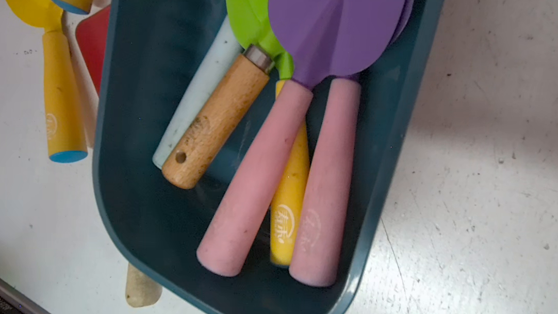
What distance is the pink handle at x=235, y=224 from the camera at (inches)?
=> Approximately 7.1 in.
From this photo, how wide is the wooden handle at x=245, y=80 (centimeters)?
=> I'd say 2.0 cm.
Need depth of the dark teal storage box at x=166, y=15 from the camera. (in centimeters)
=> 21.0 cm from the camera.
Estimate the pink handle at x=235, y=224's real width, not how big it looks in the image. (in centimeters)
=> That'd be about 2.3 cm.
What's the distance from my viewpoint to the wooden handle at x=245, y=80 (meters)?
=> Looks like 0.197 m.
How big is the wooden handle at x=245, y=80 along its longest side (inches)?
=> 3.2 in end to end.
